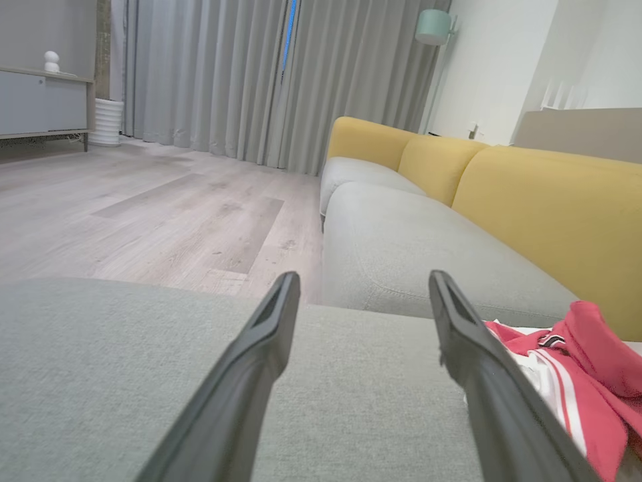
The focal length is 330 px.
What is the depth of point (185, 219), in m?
1.538
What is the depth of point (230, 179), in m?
2.546
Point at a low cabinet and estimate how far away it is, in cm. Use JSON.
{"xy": [14, 101], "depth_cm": 160.5}
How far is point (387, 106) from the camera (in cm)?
345.4
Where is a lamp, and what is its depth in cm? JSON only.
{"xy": [435, 26], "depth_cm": 272.5}
